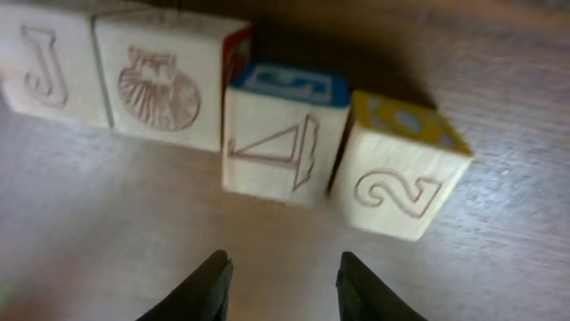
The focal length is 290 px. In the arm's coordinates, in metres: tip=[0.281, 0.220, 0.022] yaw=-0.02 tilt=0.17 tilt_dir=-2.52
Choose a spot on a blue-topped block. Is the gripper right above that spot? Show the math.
Blue-topped block: pixel (272, 79)
Spot straight below the gripper: (292, 204)
Offset right in the image ≈ -0.005 m
Offset up in the image ≈ 0.057 m
Image right, in the arm's axes = (cos(yaw), sin(yaw)) = (cos(-0.02), sin(-0.02)) = (1.000, -0.020)
Image up, in the arm's axes = (-sin(yaw), cos(yaw)) = (0.020, 1.000)
Move = offset right * image right + offset up * image up = -0.005 * (1.000, -0.020) + 0.057 * (0.020, 1.000) = (-0.004, 0.057) m
New position = tip + move = (0.281, 0.220) + (-0.004, 0.057) = (0.277, 0.277) m
Distance to move = sqrt((-0.004)^2 + 0.057^2) = 0.057 m
Lined up (within 0.02 m)? 0.057 >= 0.02, so no
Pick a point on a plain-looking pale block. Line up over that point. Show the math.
Plain-looking pale block: pixel (406, 157)
Spot straight below the gripper: (292, 204)
Offset right in the image ≈ 0.030 m
Offset up in the image ≈ 0.044 m
Image right, in the arm's axes = (cos(yaw), sin(yaw)) = (cos(-0.02), sin(-0.02)) = (1.000, -0.020)
Image up, in the arm's axes = (-sin(yaw), cos(yaw)) = (0.020, 1.000)
Move = offset right * image right + offset up * image up = 0.030 * (1.000, -0.020) + 0.044 * (0.020, 1.000) = (0.031, 0.043) m
New position = tip + move = (0.281, 0.220) + (0.031, 0.043) = (0.312, 0.263) m
Distance to move = sqrt(0.031^2 + 0.043^2) = 0.053 m
Lined up to begin with (within 0.02 m)? 0.053 >= 0.02, so no
